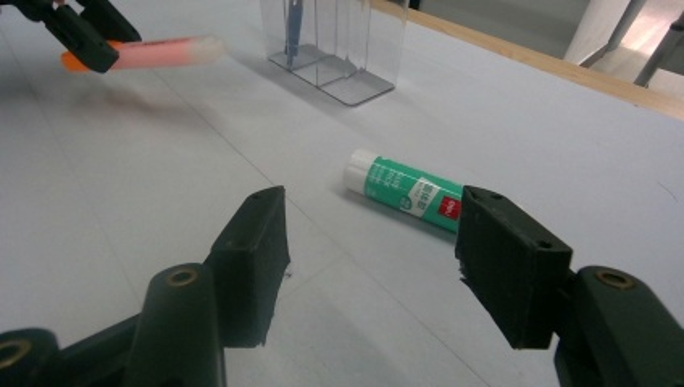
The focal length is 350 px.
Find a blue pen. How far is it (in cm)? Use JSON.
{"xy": [292, 33], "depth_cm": 29.6}
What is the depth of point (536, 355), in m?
0.149
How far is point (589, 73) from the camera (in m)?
0.394
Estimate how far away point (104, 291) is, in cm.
16.5
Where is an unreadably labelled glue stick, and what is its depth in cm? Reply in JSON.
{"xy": [421, 194], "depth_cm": 18.7}
